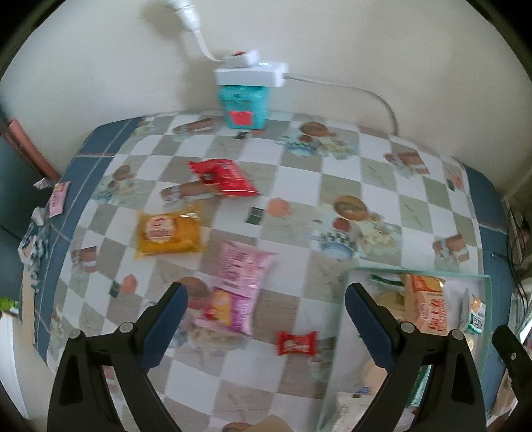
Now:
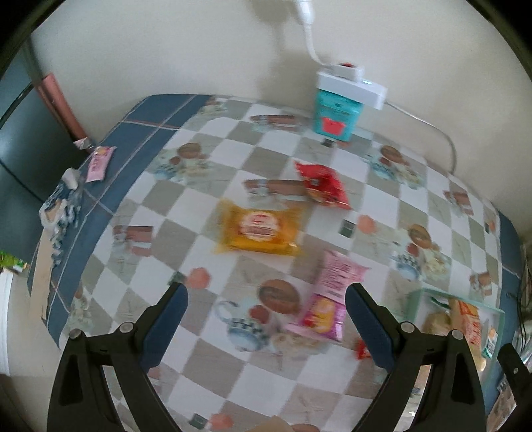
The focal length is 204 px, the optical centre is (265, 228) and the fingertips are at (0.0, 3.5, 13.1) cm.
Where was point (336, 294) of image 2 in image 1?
[232, 285]
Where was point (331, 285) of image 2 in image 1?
[225, 276]
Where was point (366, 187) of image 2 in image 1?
[280, 169]
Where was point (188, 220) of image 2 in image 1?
[119, 236]
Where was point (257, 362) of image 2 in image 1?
[182, 358]
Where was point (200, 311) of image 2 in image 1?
[131, 313]
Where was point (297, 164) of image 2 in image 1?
[191, 164]
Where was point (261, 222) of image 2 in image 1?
[159, 225]
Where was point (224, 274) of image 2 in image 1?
[146, 278]
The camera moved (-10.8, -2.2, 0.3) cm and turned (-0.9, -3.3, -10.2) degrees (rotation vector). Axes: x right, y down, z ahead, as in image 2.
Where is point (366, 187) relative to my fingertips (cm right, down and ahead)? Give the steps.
Same point in image 1: (280, 169)
Lens distortion: too large to triangulate
Depth ≈ 29.6 cm
Right of the camera ≈ 16.4 cm
Down from the camera ≈ -6.6 cm
From the fingertips = (right, down, depth) - fingertips = (16.4, -6.6, 29.6) - (0.0, 3.5, 13.1) = (16.4, -10.1, 16.5) cm
Between the fingers? no
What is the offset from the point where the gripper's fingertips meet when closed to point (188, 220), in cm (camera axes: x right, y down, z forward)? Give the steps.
Same point in image 1: (119, 236)
Lens distortion: too large to triangulate
Depth ≈ 28.3 cm
Right of the camera ≈ -11.2 cm
Down from the camera ≈ -1.1 cm
From the fingertips = (right, down, depth) - fingertips = (-11.2, -1.1, 28.3) - (0.0, 3.5, 13.1) = (-11.2, -4.6, 15.2) cm
Between the fingers? no
